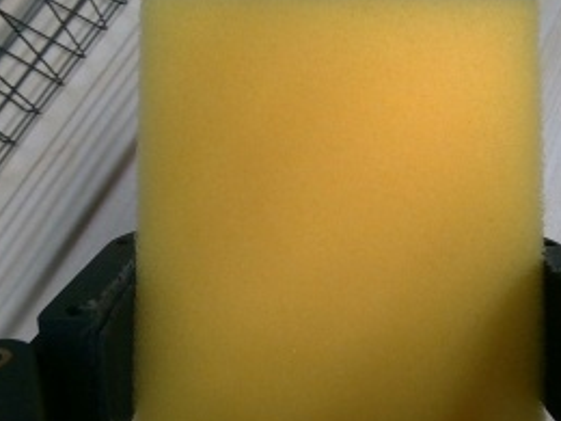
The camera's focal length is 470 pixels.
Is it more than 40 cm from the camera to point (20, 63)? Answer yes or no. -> No.
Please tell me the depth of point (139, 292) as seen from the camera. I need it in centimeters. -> 7.7 cm.
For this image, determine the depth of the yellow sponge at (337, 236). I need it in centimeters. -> 7.2 cm.
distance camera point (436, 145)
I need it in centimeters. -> 7.3 cm.
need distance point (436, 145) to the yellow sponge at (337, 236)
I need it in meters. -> 0.021 m.
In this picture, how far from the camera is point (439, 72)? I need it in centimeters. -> 7.2 cm.
